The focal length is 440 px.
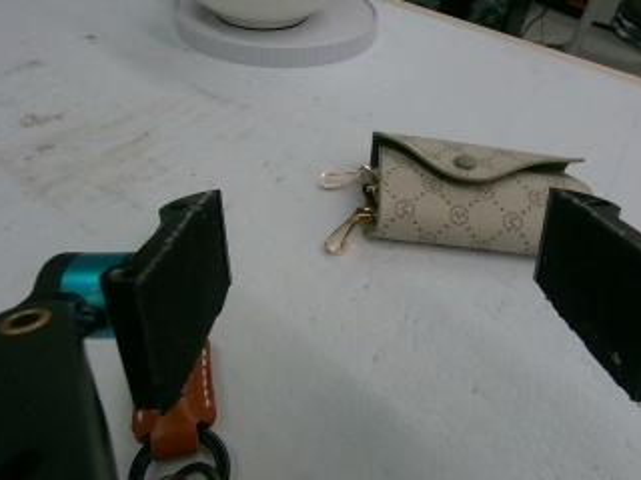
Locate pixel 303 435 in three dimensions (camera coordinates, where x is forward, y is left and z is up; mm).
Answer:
(142, 5, -63)

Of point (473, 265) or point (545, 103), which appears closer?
point (473, 265)

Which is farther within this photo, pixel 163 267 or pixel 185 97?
pixel 185 97

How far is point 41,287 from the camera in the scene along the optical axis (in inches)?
3.25

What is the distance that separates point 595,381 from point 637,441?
0.074 feet

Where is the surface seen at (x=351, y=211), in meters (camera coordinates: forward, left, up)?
(0.216, -0.016, 0.014)

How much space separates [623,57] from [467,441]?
2.32 m

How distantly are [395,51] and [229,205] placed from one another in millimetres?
222

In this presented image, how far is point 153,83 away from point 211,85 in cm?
3.7

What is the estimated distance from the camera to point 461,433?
14.3 cm

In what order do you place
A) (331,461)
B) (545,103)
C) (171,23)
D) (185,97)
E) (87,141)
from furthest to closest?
(171,23) > (545,103) > (185,97) > (87,141) > (331,461)

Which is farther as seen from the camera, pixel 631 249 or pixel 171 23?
pixel 171 23

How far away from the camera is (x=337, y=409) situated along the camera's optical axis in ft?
0.49

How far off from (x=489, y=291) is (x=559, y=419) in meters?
0.06

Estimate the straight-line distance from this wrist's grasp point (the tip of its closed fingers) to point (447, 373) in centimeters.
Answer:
7.0

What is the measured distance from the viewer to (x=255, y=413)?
0.15 metres

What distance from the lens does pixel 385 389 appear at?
0.503 feet

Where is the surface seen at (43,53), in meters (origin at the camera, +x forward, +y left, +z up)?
(0.316, 0.194, 0.132)

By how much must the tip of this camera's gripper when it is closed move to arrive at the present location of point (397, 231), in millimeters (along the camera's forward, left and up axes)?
(80, -18, 10)

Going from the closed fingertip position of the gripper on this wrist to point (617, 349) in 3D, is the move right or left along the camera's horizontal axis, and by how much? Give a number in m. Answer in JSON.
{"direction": "right", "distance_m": 0.041}

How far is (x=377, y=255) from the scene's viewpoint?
196mm

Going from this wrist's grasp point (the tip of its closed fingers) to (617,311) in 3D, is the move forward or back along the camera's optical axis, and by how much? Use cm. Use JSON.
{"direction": "back", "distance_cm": 3.1}

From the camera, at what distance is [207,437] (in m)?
0.13

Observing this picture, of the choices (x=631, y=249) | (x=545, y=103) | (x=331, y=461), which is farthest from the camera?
(x=545, y=103)

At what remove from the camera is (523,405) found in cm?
15.0

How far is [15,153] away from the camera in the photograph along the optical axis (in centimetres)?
23.5

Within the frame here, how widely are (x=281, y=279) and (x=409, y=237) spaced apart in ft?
0.20
